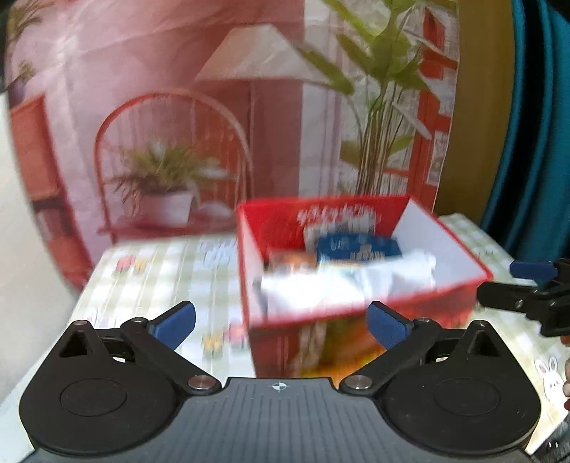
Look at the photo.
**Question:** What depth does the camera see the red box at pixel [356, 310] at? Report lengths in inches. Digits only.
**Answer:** 9.2

